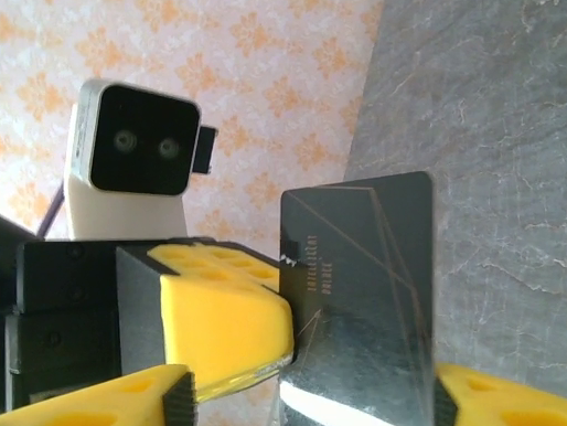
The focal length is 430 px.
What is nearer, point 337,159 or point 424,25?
point 424,25

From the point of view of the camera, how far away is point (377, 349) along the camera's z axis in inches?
3.73

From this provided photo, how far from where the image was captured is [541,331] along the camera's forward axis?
0.898 feet

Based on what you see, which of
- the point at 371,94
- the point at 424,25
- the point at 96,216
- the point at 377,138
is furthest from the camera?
the point at 371,94

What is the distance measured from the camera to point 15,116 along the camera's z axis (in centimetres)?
55.4

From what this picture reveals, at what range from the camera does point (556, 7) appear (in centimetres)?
29.9

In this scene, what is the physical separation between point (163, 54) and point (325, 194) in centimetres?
53.7

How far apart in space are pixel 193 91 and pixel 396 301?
55.6cm

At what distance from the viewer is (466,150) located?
1.219ft

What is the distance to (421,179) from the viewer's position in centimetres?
8.5

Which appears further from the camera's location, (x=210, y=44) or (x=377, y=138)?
(x=210, y=44)

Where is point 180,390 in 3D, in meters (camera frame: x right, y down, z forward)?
(-0.022, 0.038, 0.092)

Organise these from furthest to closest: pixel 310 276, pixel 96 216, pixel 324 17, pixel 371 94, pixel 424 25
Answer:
pixel 324 17, pixel 371 94, pixel 424 25, pixel 96 216, pixel 310 276

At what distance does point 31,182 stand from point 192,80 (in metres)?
0.249

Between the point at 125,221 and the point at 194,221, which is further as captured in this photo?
the point at 194,221

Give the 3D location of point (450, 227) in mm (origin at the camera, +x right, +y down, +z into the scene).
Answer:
(149, 13, 377)

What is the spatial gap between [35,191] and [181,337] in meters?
0.550

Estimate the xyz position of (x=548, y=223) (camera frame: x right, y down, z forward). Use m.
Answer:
(0.179, 0.007, 0.280)

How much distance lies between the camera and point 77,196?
172mm

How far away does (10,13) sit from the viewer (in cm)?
52.8

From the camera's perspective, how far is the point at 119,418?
0.068 metres

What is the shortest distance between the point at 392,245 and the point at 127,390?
0.059 metres

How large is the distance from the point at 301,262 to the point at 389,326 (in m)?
0.032
